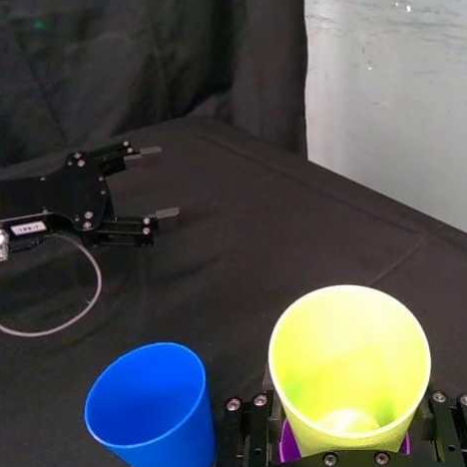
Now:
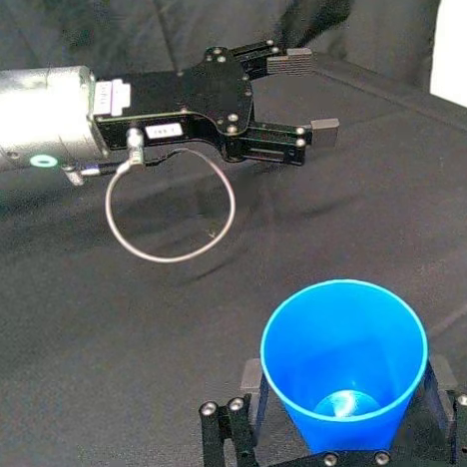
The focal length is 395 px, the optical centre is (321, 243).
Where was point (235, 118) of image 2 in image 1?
[91, 215]
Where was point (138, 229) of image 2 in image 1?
[19, 302]
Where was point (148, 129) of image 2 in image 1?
[13, 228]
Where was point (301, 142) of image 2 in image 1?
[147, 230]
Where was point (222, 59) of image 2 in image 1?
[81, 163]
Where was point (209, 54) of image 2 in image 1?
[70, 158]
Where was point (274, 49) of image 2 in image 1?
[129, 149]
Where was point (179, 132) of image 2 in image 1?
[42, 227]
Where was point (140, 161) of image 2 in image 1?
[4, 257]
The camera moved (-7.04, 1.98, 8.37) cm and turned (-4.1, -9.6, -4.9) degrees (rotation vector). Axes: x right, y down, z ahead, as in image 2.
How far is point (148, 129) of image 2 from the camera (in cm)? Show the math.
Same point in image 1: (13, 228)
Lens distortion: small
Without the rotation = (13, 228) rotated by (4.1, 9.6, 4.9) degrees = (109, 181)
Parallax in y = 181 − 129 = 52 px
Pixels from centre = 181 − 243 = -62 px
Depth = (focal length × move down − pixels from centre × move ahead) / parallax = (395 × 1.98 − (-62) × 8.37) / 52 = (782.1 − (-518.94)) / 52 = 1301.04 / 52 = 25.0 cm
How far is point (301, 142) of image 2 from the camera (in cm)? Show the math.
Same point in image 1: (147, 230)
Lens distortion: small
Without the rotation = (147, 230) rotated by (4.1, 9.6, 4.9) degrees = (223, 192)
Parallax in x = 223 − 301 = -78 px
Pixels from centre = 223 − 321 = -98 px
Depth = (focal length × move right − pixels from centre × move ahead) / parallax = (395 × (-7.04) − (-98) × 8.37) / (-78) = (-2780.8 − (-820.26)) / (-78) = -1960.54 / (-78) = 25.1 cm
